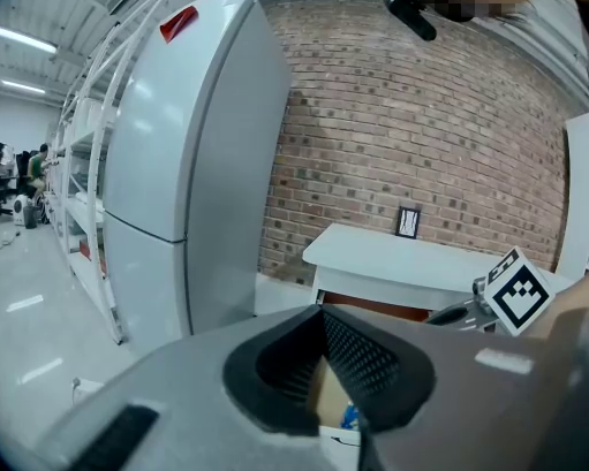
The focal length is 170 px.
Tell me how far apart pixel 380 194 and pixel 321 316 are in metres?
0.838

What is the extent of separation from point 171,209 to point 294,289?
29.75 inches

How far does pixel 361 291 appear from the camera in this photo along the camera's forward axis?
1.147 feet

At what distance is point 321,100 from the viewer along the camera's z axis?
30.39 inches

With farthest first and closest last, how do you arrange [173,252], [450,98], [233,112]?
[450,98] > [233,112] > [173,252]

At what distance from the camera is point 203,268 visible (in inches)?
21.38

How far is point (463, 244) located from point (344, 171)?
78.2 centimetres

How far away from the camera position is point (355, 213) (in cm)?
83.3

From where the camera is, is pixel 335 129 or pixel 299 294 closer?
pixel 335 129

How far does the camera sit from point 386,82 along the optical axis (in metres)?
0.649

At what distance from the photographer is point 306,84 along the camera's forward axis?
2.537ft

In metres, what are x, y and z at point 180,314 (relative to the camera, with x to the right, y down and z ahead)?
(-0.346, 0.242, 0.465)

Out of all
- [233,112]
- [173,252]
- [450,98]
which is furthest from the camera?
[450,98]

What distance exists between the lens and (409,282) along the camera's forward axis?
0.264 metres

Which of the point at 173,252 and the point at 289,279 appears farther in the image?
the point at 289,279

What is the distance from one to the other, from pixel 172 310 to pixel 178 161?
0.410 metres

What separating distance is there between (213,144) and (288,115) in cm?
59.5

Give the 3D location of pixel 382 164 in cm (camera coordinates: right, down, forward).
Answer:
(43.3, -35.6, 75.1)

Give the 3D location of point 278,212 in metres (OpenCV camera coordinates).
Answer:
(-0.090, -0.126, 0.945)

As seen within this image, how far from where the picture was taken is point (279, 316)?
0.092 metres

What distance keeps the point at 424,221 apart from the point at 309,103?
35.05 inches

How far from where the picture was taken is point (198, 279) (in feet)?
1.731

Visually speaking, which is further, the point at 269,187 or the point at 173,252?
the point at 269,187
